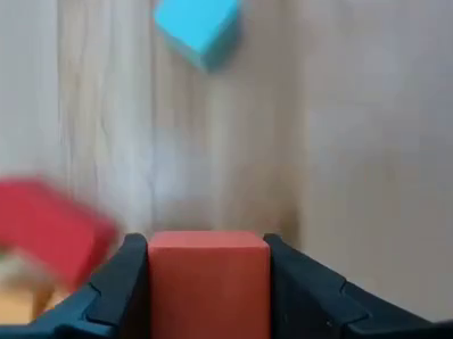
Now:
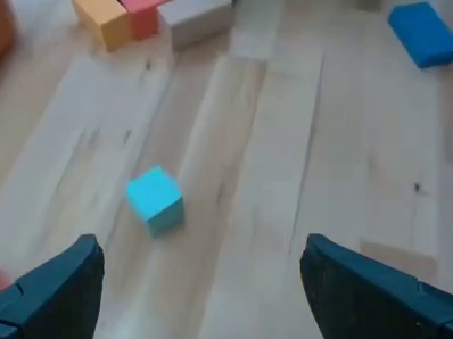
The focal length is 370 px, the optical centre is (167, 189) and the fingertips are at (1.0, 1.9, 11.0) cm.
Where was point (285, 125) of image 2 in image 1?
out of view
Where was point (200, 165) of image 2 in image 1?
out of view
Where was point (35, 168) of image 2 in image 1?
[19, 36]
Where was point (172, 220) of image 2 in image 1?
[228, 40]
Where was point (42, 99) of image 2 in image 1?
out of view
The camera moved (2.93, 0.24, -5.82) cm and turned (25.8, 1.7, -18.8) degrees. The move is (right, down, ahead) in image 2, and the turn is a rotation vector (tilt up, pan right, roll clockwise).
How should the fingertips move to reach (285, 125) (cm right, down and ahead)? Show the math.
Same point in image 1: out of view, so can't triangulate
Depth by eye: about 29.3 cm
Right of the camera = (x - centre x) * depth / focal length = (285 - 167) * 29.3 / 370 = 9.3 cm
Down from the camera = (y - centre y) * depth / focal length = (125 - 189) * 29.3 / 370 = -5.1 cm
Offset = (right, down, depth) - fingertips = (9.3, -5.1, 29.3) - (1.0, 1.9, 11.0) = (8.3, -7.0, 18.3) cm
If I closed now, would that point be between the fingertips? no
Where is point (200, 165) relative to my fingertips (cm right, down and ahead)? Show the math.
Same point in image 1: out of view, so can't triangulate
Depth by eye: about 28.2 cm
Right of the camera = (x - centre x) * depth / focal length = (200 - 167) * 28.2 / 370 = 2.5 cm
Down from the camera = (y - centre y) * depth / focal length = (165 - 189) * 28.2 / 370 = -1.8 cm
Offset = (right, down, depth) - fingertips = (2.5, -1.8, 28.2) - (1.0, 1.9, 11.0) = (1.5, -3.7, 17.2) cm
If I closed now, would that point be between the fingertips? no
